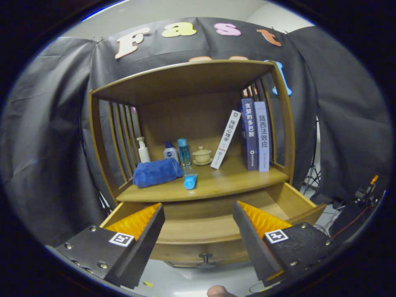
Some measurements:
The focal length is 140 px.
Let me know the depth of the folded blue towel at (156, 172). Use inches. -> 16.6 in
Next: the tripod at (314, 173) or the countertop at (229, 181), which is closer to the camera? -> The countertop
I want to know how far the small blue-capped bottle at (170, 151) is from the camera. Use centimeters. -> 59.8 cm
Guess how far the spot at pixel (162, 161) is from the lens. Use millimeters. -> 491 mm
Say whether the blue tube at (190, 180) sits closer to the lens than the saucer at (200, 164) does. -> Yes
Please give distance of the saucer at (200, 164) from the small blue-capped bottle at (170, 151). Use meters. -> 0.149 m
